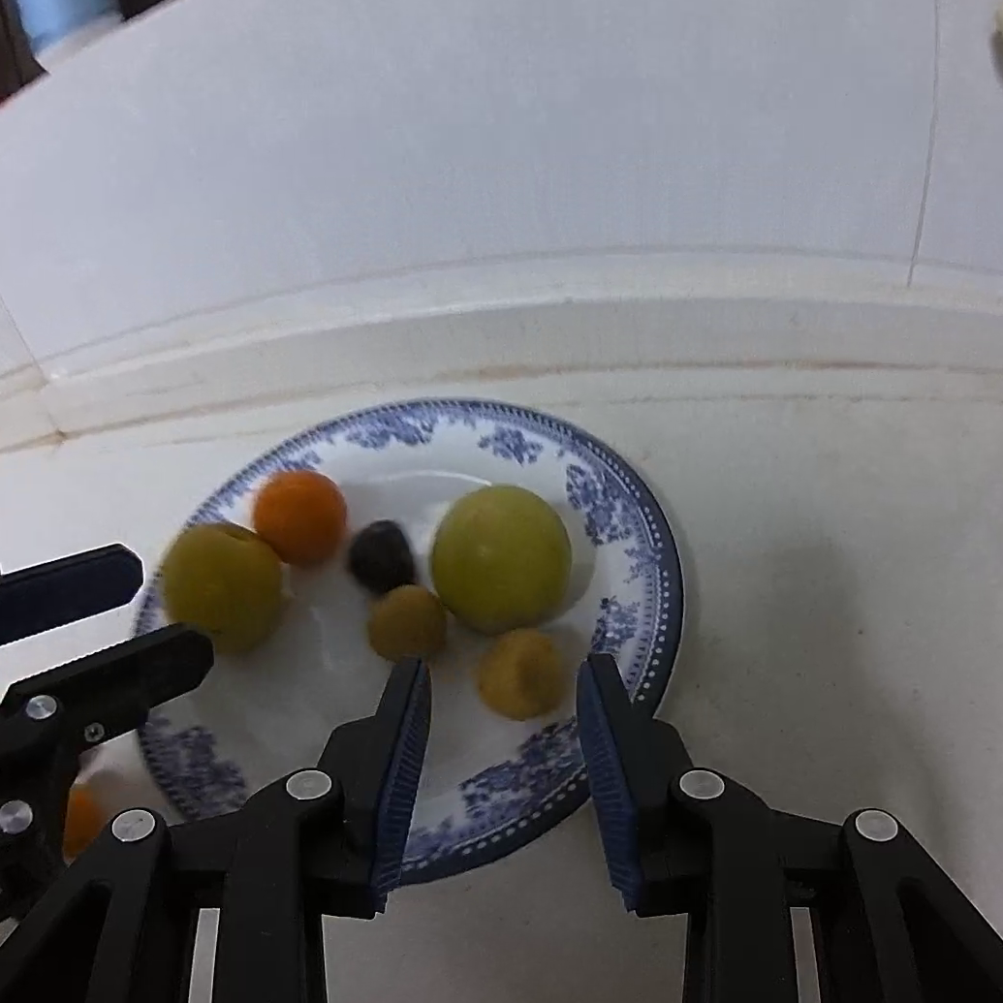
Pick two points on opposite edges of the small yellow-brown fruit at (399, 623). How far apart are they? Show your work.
True size ≈ 2.6 cm
Edges: (367, 623), (446, 623)
Size in the image = 446 - 367 = 79 px
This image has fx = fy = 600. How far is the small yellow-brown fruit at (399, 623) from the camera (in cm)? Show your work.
Depth = focal length × true size / size in the image = 600 × 2.6 / 79 = 19.7 cm
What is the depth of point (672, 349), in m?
0.295
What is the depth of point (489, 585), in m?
0.185
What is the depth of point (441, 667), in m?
0.198
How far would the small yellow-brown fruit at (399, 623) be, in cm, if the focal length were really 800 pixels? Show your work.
Depth = focal length × true size / size in the image = 800 × 2.6 / 79 = 26.3 cm
